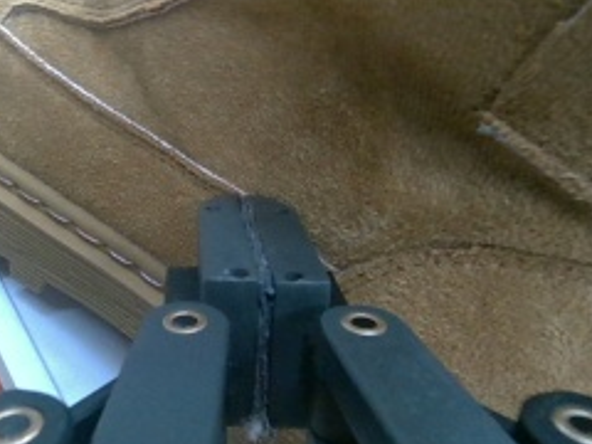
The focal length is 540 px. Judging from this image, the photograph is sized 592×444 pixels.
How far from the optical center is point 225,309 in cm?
8.3

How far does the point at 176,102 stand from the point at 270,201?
33mm

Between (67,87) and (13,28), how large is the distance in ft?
0.078

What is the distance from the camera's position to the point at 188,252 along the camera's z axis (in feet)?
0.418

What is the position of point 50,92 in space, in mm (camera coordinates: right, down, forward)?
(-63, -33, 129)

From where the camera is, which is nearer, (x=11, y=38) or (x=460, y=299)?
(x=460, y=299)

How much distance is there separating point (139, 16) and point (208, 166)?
0.038m

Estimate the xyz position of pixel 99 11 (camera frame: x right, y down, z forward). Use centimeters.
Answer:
(-4.8, -5.1, 12.6)

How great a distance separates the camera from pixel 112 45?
4.96 inches

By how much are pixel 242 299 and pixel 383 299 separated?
4.2 cm

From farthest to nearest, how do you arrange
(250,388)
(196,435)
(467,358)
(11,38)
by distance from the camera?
(11,38) > (467,358) > (250,388) > (196,435)

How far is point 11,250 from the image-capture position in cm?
13.8

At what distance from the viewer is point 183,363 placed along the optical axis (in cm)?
6.5

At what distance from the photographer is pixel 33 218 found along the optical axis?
13.1cm

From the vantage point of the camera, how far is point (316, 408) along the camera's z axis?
0.264 feet

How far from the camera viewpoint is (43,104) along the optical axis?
0.130 m

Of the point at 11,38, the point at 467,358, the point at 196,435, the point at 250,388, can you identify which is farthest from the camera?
the point at 11,38

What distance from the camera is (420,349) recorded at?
0.073 metres

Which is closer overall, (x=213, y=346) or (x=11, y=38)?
(x=213, y=346)

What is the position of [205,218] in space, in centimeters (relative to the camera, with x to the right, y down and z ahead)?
(-1.7, -0.1, 10.1)

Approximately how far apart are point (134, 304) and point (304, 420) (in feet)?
0.196

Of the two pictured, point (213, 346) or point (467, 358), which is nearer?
point (213, 346)

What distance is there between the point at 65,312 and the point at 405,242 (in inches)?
3.84
